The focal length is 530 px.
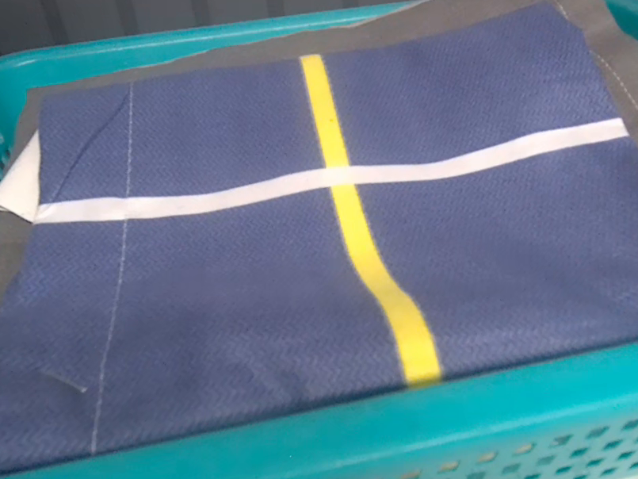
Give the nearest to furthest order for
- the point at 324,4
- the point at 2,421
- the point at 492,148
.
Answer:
the point at 2,421 → the point at 492,148 → the point at 324,4

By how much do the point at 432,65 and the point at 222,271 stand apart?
4.94 inches

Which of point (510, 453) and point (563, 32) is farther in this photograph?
point (563, 32)

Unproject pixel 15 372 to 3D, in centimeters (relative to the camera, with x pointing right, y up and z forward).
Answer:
(-7.7, -3.2, 13.5)

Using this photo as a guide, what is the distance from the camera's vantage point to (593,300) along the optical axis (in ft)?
0.476

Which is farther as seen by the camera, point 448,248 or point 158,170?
point 158,170

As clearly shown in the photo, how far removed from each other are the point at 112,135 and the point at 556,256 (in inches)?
6.39

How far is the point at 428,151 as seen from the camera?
7.69 inches

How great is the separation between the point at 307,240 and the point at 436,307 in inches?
1.83

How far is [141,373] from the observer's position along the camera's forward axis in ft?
0.433

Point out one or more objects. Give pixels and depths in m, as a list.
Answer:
- folded pillowcase [309,217]: 0.175 m
- basket [390,439]: 0.101 m

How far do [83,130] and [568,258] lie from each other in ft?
0.584

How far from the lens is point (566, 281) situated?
0.496 feet

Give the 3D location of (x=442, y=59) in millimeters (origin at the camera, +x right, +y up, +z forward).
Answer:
(52, 70, 226)

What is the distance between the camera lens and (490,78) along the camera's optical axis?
21.4cm

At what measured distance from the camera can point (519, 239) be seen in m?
0.165

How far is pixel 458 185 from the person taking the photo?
0.602 ft

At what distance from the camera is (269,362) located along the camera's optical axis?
0.130 m
